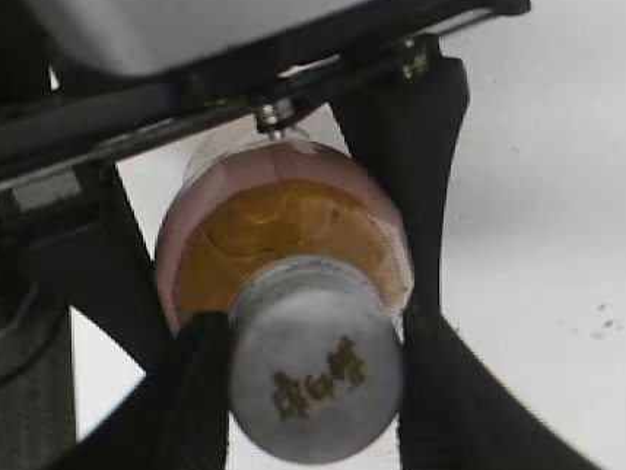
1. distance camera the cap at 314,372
0.107 metres
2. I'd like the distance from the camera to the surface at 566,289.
0.347 metres
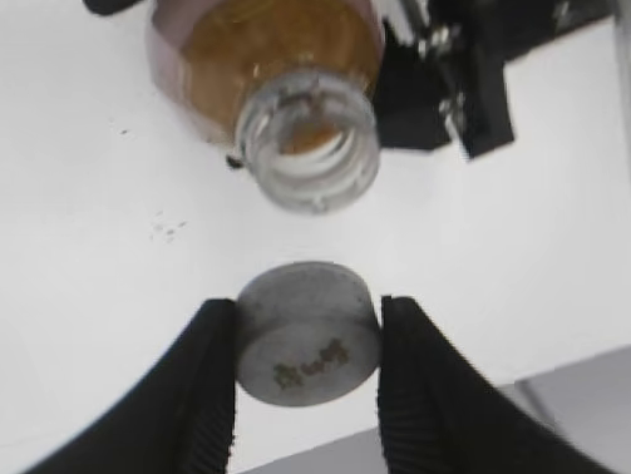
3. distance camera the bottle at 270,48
0.137 metres
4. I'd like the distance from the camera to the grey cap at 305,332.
0.112 metres
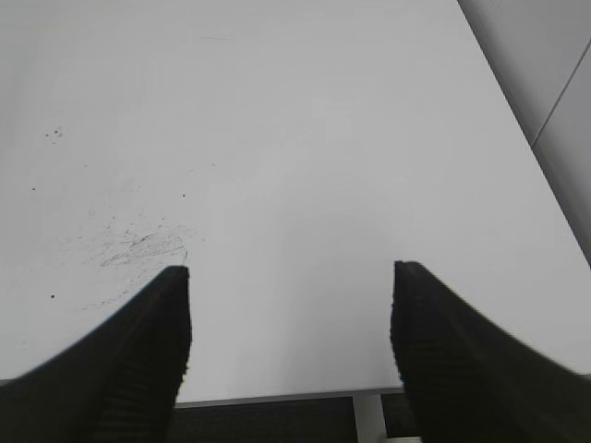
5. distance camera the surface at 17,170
0.453 metres
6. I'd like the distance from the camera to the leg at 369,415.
1.070 metres
